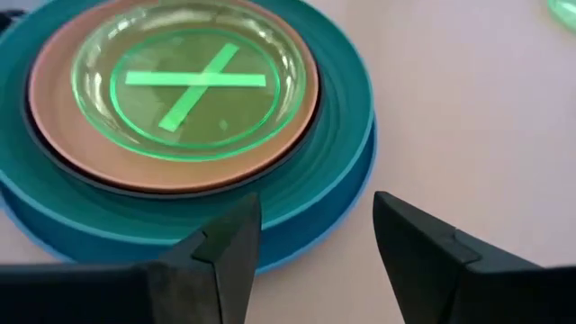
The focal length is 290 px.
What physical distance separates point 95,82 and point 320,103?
15.7cm

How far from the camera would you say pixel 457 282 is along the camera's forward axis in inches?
2.38

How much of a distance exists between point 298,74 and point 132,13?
13.8 cm

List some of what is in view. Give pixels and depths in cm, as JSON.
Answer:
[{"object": "blue plate", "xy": [351, 194], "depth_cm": 19.3}]

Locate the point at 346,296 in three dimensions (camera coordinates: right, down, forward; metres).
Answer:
(0.037, 0.084, 0.183)

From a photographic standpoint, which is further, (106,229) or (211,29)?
(211,29)

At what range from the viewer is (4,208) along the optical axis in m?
0.15

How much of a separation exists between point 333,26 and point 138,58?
0.16m

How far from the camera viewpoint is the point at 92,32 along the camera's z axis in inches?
8.26

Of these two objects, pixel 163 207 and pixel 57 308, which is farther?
pixel 163 207

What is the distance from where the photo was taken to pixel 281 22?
0.796 ft

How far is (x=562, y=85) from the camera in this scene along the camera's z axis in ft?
1.14

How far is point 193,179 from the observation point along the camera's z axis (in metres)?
0.16

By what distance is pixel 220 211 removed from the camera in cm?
16.1

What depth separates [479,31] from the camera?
0.39 meters

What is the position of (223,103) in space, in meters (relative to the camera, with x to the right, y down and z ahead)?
(-0.048, -0.044, 0.215)

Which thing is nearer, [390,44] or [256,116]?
[256,116]

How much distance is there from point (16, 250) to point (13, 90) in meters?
0.10
